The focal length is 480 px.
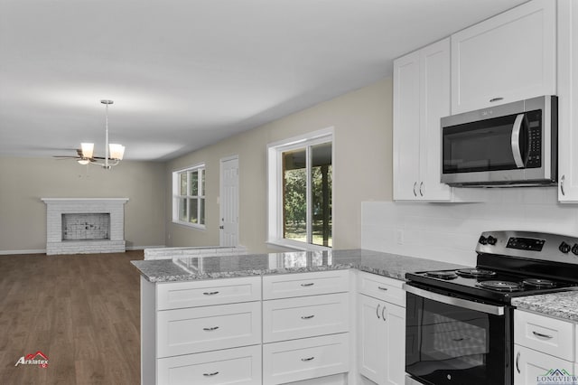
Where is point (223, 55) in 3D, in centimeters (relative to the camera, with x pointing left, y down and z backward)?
(45, -95, -333)

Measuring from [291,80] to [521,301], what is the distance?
260cm

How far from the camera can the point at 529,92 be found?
234cm

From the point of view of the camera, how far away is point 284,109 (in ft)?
17.3

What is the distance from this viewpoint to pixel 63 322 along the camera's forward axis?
5117 millimetres

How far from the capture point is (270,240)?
20.0ft

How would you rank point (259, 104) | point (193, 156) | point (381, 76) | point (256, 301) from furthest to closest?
1. point (193, 156)
2. point (259, 104)
3. point (381, 76)
4. point (256, 301)

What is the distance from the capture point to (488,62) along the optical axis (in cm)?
260

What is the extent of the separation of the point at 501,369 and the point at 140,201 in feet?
37.3

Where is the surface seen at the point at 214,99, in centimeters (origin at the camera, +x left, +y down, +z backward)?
(74, -92, -476)

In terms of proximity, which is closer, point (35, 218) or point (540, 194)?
point (540, 194)

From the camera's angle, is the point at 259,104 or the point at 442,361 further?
the point at 259,104

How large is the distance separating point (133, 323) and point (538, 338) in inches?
165

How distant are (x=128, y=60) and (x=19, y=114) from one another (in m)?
2.87

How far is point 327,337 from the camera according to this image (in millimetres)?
3186

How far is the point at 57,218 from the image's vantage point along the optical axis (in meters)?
11.3

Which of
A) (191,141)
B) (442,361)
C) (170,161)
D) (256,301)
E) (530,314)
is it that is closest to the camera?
(530,314)

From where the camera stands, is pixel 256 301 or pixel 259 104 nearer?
pixel 256 301

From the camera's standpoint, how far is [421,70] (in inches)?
122

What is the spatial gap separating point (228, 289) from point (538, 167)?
5.88 ft

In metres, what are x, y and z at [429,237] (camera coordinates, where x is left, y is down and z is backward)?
(-1.00, 0.32, -3.41)

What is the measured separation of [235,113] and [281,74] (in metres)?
1.74

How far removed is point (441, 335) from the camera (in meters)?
2.48
